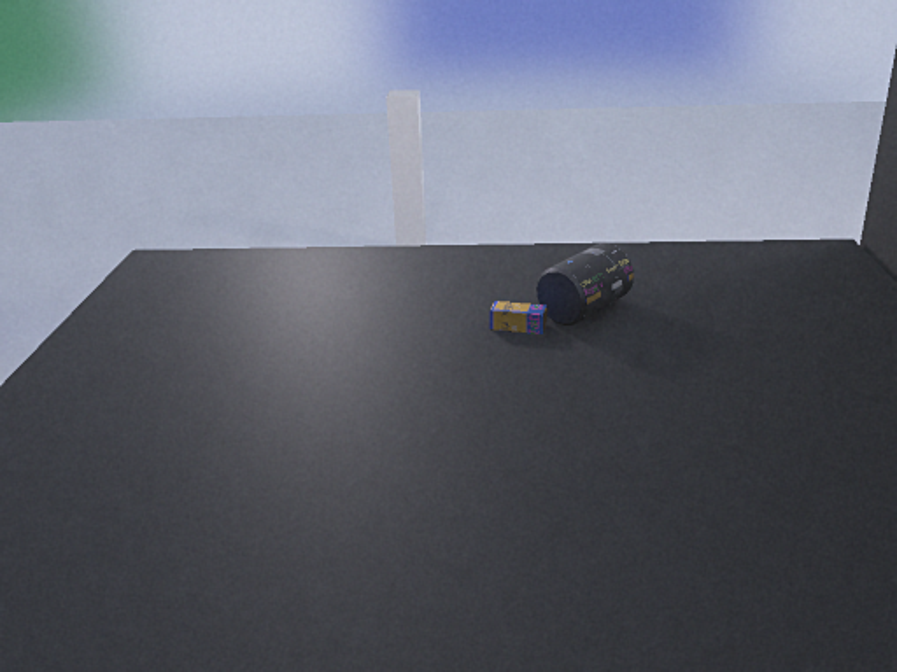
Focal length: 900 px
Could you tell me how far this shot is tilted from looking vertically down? about 63 degrees
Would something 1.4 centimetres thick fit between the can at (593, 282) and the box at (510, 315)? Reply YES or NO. NO
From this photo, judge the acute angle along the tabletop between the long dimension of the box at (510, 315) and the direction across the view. about 16 degrees
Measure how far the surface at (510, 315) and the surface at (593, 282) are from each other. about 10.5 centimetres
